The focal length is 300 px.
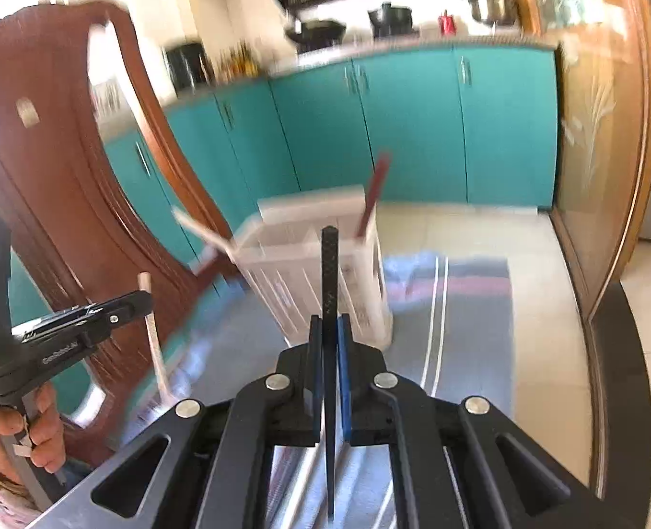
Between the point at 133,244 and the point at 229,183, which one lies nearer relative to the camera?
the point at 133,244

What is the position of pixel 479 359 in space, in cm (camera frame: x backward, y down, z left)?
(-27.2, 10.3, -16.2)

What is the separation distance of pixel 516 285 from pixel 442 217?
0.509 meters

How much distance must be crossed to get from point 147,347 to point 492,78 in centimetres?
129.8

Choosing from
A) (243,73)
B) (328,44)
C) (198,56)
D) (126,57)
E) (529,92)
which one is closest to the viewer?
(126,57)

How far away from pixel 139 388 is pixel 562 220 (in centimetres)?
144.4

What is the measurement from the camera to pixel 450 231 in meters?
1.187

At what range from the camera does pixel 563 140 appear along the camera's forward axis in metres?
0.821

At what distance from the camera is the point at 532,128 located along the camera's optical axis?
882 mm

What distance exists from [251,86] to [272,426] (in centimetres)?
136.8

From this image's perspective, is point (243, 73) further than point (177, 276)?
Yes

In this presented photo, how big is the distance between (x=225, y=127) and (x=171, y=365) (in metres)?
0.955

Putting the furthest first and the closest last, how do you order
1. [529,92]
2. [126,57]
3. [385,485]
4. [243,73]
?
[243,73]
[529,92]
[126,57]
[385,485]

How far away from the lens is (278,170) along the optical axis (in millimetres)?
1365

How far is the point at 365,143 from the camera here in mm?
1247

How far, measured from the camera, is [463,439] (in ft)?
0.204

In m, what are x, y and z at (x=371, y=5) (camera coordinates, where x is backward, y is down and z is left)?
(-1.129, -1.392, -0.242)

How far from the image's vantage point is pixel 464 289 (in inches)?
13.65

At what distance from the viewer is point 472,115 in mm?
972

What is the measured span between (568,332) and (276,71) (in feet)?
5.120

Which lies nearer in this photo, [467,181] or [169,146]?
[169,146]

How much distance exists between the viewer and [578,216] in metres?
0.771

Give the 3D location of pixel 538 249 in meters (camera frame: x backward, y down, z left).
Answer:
(-0.958, -0.048, -0.848)
